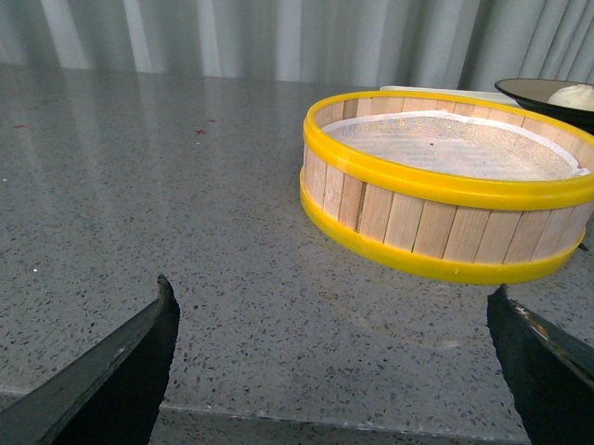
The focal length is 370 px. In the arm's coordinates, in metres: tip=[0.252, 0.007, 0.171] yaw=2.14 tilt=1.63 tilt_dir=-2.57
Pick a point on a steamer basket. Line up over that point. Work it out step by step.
Steamer basket: pixel (450, 227)
Where the gripper would land: below the image
Gap right in the image ~ 0.080 m
Gap up in the image ~ 0.106 m
Image right, in the arm's axes = (cos(yaw), sin(yaw)) = (cos(2.14), sin(2.14)) = (-0.539, 0.842)
Image up, in the arm's axes = (-sin(yaw), cos(yaw)) = (-0.842, -0.539)
Move = gap right * image right + gap up * image up = 0.080 * (-0.539, 0.842) + 0.106 * (-0.842, -0.539) = (-0.132, 0.010) m
Target = tip + move = (0.252, 0.007) + (-0.132, 0.010) = (0.120, 0.017) m
Distance to move = sqrt((-0.132)**2 + 0.010**2) = 0.132 m
Lined up already (within 0.02 m)? 0.132 >= 0.02, so no
